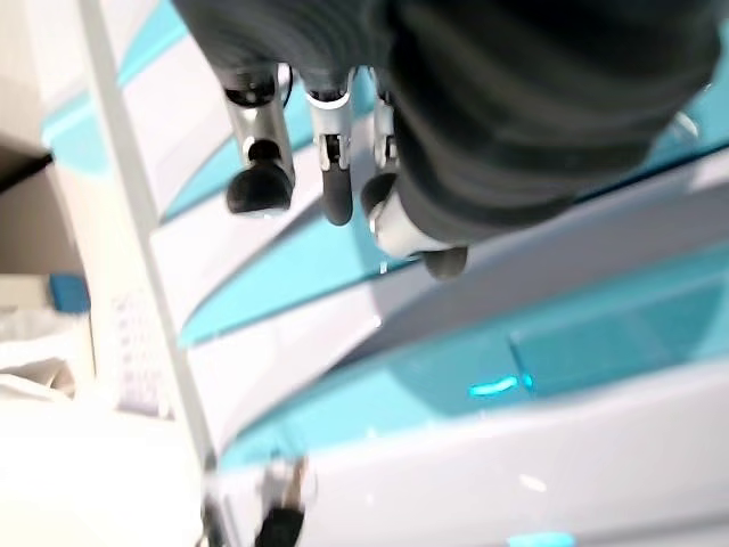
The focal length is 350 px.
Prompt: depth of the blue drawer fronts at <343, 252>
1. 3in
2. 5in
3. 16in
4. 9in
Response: 2

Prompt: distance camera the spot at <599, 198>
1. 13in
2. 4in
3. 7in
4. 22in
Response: 2

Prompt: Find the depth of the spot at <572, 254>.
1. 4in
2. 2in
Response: 1

